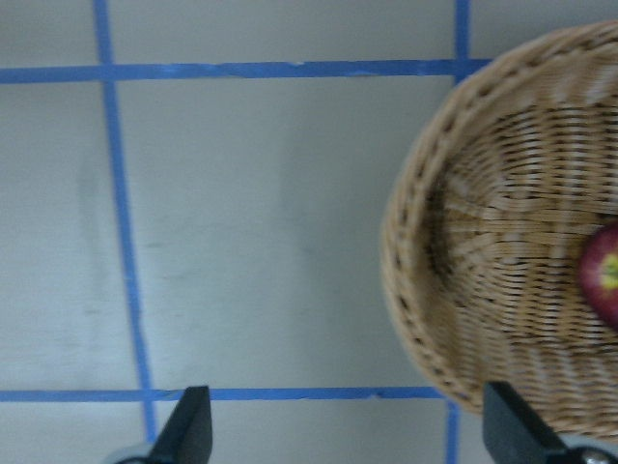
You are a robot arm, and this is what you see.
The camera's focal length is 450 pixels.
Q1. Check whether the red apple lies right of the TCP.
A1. yes

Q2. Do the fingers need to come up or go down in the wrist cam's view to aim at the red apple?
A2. up

